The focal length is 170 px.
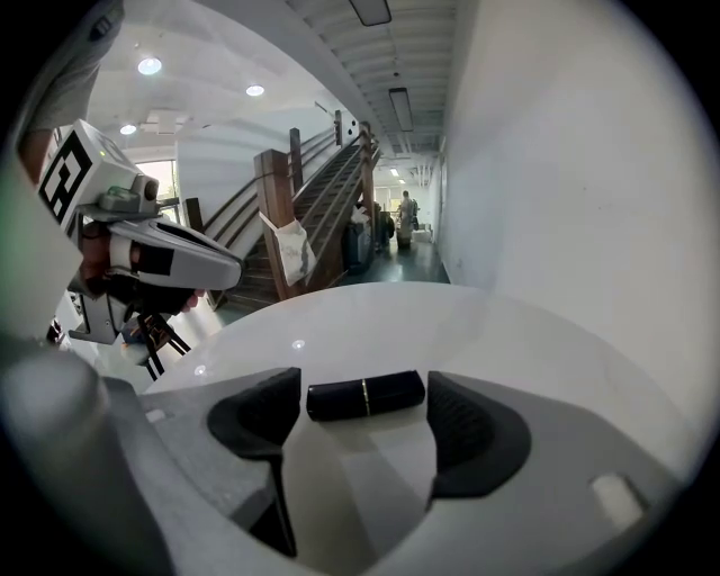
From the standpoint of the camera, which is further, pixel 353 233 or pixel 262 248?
pixel 353 233

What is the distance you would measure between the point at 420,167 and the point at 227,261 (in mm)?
4293

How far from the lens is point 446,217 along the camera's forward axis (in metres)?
2.40

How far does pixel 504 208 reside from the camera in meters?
0.60

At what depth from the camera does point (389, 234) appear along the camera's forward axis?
350.7 centimetres

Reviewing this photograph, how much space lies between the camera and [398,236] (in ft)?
11.33

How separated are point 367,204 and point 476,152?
178.6 cm

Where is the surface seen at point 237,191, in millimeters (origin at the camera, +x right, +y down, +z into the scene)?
(-1505, -1146, 1591)

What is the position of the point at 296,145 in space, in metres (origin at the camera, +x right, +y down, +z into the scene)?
(-1.128, -2.380, 2.238)

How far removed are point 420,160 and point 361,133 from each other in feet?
5.71

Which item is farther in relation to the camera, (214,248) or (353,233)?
(353,233)

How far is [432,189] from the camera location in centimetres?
325.0

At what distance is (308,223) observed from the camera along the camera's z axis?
4.500ft

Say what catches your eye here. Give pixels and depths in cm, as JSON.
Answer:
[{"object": "black lipstick tube", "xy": [365, 395], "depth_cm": 10.5}]

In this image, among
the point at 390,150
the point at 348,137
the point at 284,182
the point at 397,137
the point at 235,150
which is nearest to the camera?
the point at 284,182

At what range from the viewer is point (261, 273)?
1.58 meters

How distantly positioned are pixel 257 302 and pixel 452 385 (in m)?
1.73

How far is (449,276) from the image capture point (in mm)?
1943
